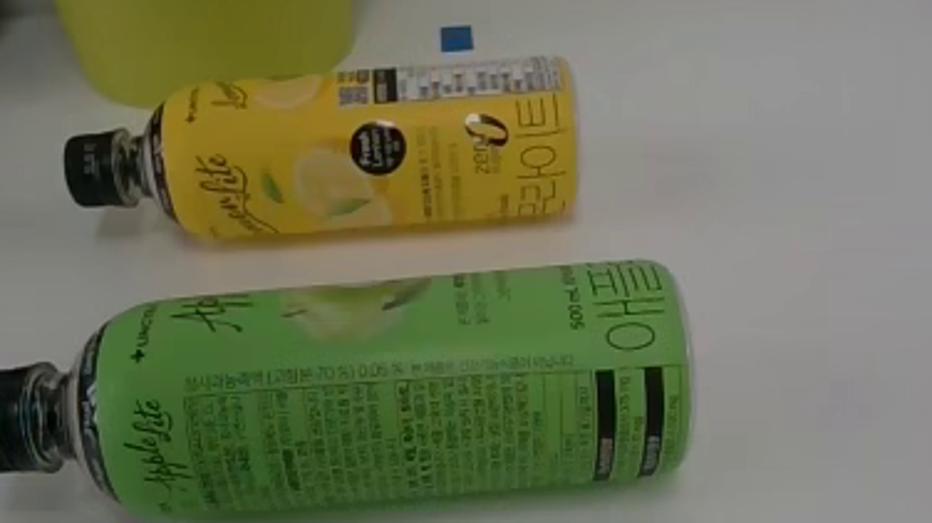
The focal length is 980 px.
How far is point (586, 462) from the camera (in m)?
0.265
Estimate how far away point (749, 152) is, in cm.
45.2
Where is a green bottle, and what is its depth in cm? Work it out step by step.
Position in the image: (432, 387)
Endpoints: (312, 289), (331, 504)
Apparent size = √((331 - 312)² + (504 - 289)²) = 216 px
True size ≈ 6.0 cm
Distance from the camera = focal length × true size / apparent size = 980 × 6.0 / 216 = 27.2 cm
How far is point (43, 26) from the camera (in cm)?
62.8
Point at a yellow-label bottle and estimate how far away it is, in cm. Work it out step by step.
Position in the image: (482, 140)
Endpoints: (68, 174), (577, 133)
Apparent size = √((577 - 68)² + (174 - 133)²) = 511 px
True size ≈ 20.3 cm
Distance from the camera = focal length × true size / apparent size = 980 × 20.3 / 511 = 38.9 cm
